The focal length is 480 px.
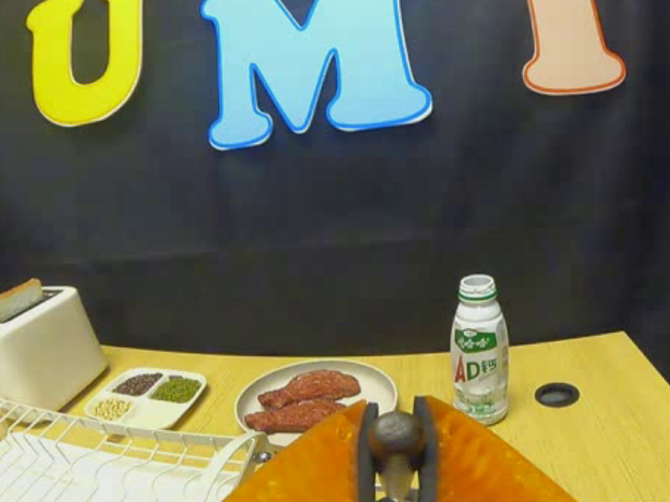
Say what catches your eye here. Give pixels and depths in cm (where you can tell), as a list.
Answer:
- small white bottle (480, 351): 45.3 cm
- small divided tray (145, 393): 62.6 cm
- wooden table (648, 489): 31.9 cm
- pale round dish (315, 398): 57.3 cm
- spoon (398, 440)
- orange plate (324, 480)

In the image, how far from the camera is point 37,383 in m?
0.557

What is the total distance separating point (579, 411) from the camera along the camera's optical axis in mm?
474

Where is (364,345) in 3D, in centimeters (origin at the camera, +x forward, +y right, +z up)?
(72.9, 4.3, -16.7)

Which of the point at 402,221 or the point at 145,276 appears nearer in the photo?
the point at 402,221

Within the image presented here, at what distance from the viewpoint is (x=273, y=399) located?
0.582 m

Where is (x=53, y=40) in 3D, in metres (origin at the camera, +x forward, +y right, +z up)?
(0.715, -0.550, 0.431)

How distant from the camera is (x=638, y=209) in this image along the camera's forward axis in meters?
0.604

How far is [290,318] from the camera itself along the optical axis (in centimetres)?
74.8

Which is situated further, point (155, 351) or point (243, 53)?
point (155, 351)

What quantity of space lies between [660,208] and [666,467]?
447 mm

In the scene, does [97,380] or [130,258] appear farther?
[130,258]

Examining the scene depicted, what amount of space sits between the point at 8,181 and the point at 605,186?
1.060 meters

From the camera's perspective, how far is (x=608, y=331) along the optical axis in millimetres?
663

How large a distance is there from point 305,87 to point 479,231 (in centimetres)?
33.8

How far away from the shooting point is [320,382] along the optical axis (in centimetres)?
60.3

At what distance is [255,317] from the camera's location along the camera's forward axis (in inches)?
30.03

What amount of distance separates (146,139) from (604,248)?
739 mm
